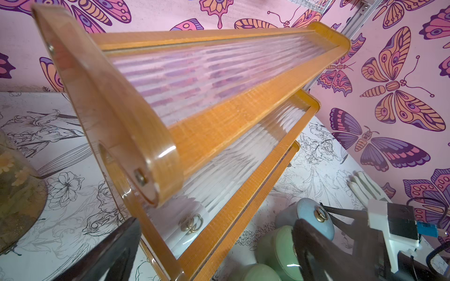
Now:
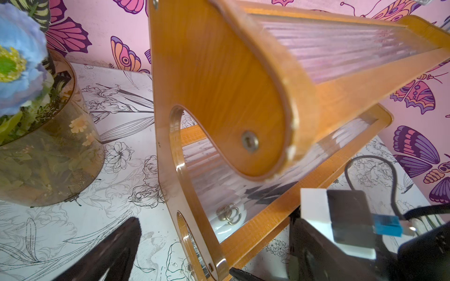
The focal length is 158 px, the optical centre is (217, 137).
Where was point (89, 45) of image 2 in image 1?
[12, 70]
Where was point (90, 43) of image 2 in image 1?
[13, 68]
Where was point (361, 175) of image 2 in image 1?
[309, 155]
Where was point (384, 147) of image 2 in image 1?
[324, 128]
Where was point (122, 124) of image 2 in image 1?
[66, 152]
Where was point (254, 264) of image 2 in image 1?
[225, 260]
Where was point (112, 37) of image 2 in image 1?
[41, 58]
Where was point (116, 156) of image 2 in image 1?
[62, 188]
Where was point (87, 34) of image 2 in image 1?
[7, 57]
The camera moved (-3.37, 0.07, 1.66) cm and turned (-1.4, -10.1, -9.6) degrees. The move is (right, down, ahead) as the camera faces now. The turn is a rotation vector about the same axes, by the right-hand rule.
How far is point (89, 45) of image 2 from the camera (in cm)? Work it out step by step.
Match in image 1: (12, 70)
Lens distortion: small, but non-square pixels can throw off triangulation
Depth by eye ≈ 39.7 cm
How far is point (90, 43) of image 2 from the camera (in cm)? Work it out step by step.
Match in image 1: (13, 68)
Lens distortion: small, but non-square pixels can throw off triangulation
Depth by eye ≈ 39.4 cm
